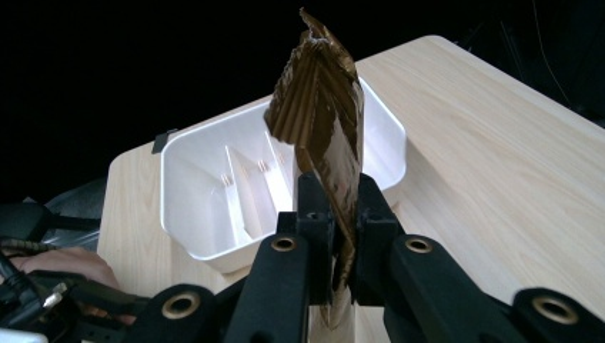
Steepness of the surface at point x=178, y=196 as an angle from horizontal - 86 deg
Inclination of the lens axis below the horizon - 47 deg
